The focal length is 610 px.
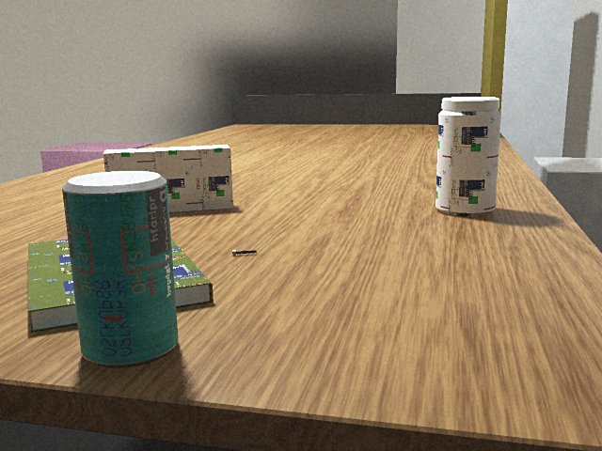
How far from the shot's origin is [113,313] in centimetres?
38.5

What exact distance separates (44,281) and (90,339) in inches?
5.92

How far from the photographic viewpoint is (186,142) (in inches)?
68.26

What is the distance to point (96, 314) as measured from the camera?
0.387 metres

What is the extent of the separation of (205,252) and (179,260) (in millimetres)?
88

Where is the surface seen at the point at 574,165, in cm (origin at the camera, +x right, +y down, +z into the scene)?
(112.8, -24.7, 249.9)

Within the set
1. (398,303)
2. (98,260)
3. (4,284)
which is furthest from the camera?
(4,284)

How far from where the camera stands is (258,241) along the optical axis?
0.697 metres

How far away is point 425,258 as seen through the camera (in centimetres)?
61.9

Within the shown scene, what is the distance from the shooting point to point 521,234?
2.311 ft

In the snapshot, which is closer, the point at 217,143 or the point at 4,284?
the point at 4,284

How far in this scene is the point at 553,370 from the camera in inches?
15.17

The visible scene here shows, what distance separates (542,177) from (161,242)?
7.802 ft

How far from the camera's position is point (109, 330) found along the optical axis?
15.28 inches

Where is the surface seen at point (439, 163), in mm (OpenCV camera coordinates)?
(184, -82, 803)

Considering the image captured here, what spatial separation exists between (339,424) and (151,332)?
0.140 m

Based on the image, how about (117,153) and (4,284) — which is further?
(117,153)
